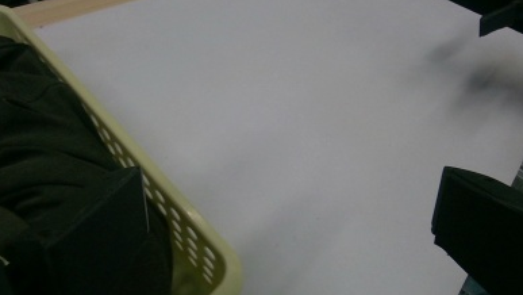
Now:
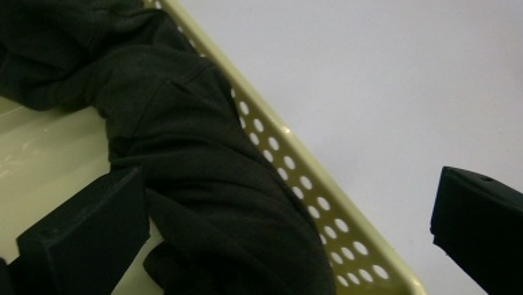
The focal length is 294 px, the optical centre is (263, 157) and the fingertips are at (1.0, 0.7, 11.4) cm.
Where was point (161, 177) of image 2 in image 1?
out of view
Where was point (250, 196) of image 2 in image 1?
[75, 193]
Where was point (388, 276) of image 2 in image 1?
[213, 255]
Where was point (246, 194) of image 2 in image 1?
[73, 192]
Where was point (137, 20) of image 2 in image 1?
out of view
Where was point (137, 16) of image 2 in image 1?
out of view
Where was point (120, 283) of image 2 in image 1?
out of view
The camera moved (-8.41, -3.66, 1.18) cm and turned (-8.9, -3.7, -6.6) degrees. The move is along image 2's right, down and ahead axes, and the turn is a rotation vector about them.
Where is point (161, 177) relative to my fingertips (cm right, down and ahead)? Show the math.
Match in image 1: out of view, so can't triangulate
Estimated depth ~ 16.4 cm
Right of the camera = (x - centre x) * depth / focal length = (161 - 263) * 16.4 / 294 = -5.7 cm
Down from the camera = (y - centre y) * depth / focal length = (177 - 157) * 16.4 / 294 = 1.1 cm
From the fingertips = (right, down, depth) - fingertips = (-5.7, 1.1, 16.4) - (1.0, 0.7, 11.4) = (-6.7, 0.4, 5.0) cm
Between the fingers? no
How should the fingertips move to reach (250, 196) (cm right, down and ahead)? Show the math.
Match in image 1: (75, 193)
Lens distortion: small
With the camera's turn undone = (75, 193) rotated by (8.9, 3.7, 6.6) degrees = (101, 127)
Parallax in x = 101 - 250 = -149 px
Pixels from centre = 101 - 263 = -162 px
Depth = (focal length * move right - pixels from centre * move ahead) / parallax = (294 * (-8.41) - (-162) * 1.18) / (-149) = (-2472.54 - (-191.16)) / (-149) = -2281.38 / (-149) = 15.3 cm
Right of the camera = (x - centre x) * depth / focal length = (250 - 263) * 15.3 / 294 = -0.7 cm
Down from the camera = (y - centre y) * depth / focal length = (196 - 157) * 15.3 / 294 = 2.0 cm
From the fingertips = (right, down, depth) - fingertips = (-0.7, 2.0, 15.3) - (1.0, 0.7, 11.4) = (-1.7, 1.3, 3.9) cm
Between the fingers? no
